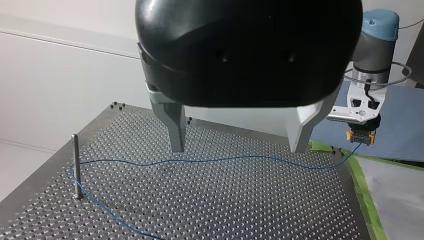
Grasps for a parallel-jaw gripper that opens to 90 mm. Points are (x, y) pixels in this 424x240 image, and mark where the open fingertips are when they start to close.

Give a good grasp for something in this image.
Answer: [[64, 153], [85, 144]]

